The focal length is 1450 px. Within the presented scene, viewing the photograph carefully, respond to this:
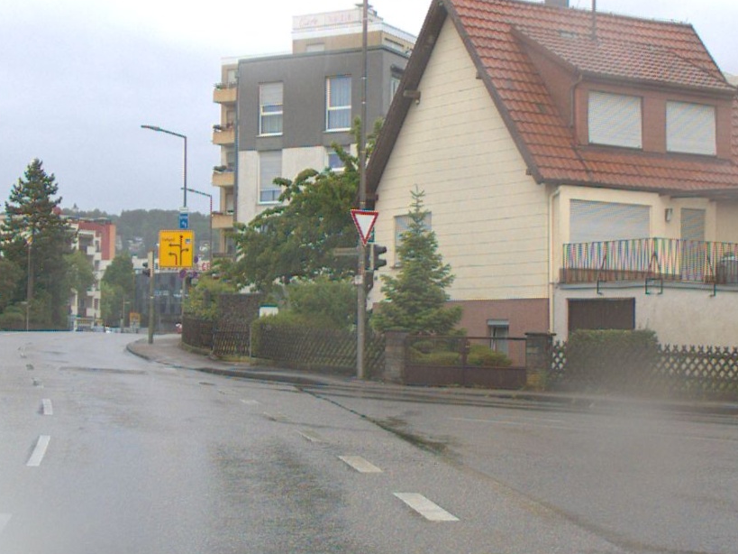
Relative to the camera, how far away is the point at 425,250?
32.6 metres

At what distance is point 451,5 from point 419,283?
293 inches

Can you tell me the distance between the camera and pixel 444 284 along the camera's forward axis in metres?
32.7

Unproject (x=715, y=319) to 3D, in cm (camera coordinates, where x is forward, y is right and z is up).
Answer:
(3133, 734, -88)

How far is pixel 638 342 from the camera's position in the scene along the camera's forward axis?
2794cm

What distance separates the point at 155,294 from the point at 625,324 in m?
34.1

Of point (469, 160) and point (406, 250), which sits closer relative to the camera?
point (406, 250)

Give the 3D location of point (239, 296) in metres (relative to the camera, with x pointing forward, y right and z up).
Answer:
(52.70, -4.72, -0.66)

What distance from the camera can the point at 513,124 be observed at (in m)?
33.5

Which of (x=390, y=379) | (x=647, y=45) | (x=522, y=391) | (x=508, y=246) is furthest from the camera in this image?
(x=647, y=45)

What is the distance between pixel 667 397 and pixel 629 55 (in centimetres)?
1262

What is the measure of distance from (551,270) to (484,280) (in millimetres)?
2358

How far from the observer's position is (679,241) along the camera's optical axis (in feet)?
115

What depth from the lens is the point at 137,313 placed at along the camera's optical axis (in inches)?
2449

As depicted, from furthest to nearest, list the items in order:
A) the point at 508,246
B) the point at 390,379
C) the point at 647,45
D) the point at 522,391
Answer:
the point at 647,45
the point at 508,246
the point at 390,379
the point at 522,391

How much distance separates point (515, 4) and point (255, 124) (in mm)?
29234

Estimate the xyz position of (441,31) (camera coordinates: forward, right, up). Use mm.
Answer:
(36752, 1808, 5863)

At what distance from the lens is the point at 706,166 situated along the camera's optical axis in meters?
36.1

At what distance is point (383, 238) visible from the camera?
3888 cm

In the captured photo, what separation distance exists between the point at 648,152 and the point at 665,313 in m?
6.23

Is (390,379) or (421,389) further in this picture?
(390,379)

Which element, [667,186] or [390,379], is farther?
[667,186]

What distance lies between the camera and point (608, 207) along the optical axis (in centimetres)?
3385
